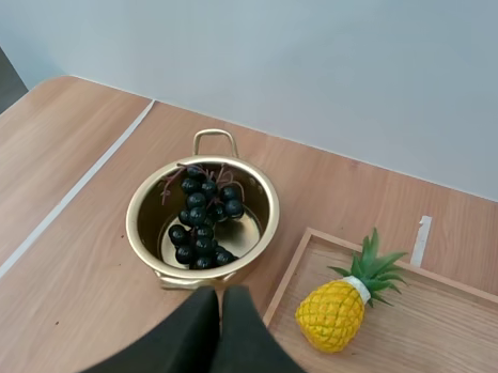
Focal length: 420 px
* **the wooden tray observed depth (centimetres):** 40.5
* **farther target (the pineapple, the gold pot):** gold pot
* **width of the gold pot (centimetres):** 16.3
